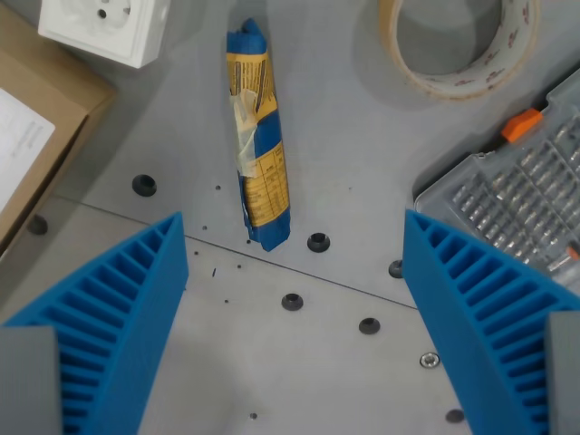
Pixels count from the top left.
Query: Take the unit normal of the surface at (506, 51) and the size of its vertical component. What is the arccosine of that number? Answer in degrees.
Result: ~88°
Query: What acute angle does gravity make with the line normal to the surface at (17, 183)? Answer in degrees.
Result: ~5°
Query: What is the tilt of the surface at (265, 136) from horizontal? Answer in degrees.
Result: ~53°
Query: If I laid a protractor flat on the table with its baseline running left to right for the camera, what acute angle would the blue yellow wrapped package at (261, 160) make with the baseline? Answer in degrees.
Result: ~85°
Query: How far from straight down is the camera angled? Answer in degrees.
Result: ~26°
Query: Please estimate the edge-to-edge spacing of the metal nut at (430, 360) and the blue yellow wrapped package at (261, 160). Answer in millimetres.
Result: ~176 millimeters
